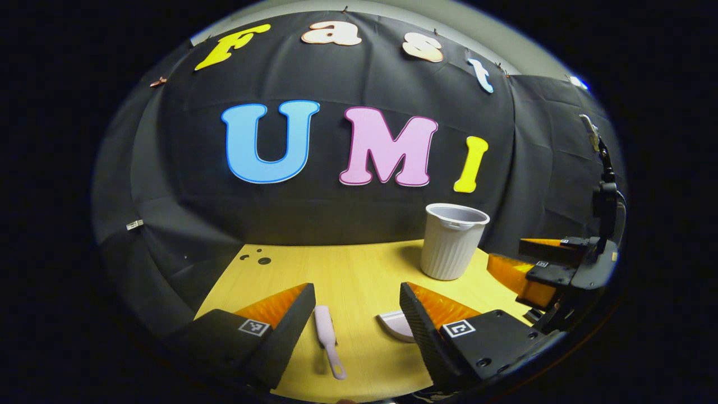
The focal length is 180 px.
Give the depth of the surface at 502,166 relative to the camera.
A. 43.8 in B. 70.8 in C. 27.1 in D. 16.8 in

C

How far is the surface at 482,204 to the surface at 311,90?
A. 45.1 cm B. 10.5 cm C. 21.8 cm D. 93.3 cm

D

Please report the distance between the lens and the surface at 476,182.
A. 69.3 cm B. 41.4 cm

A

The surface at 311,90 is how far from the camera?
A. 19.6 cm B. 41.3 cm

B

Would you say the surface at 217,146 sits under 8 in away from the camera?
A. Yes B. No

B

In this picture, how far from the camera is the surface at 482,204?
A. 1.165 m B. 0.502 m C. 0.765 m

C

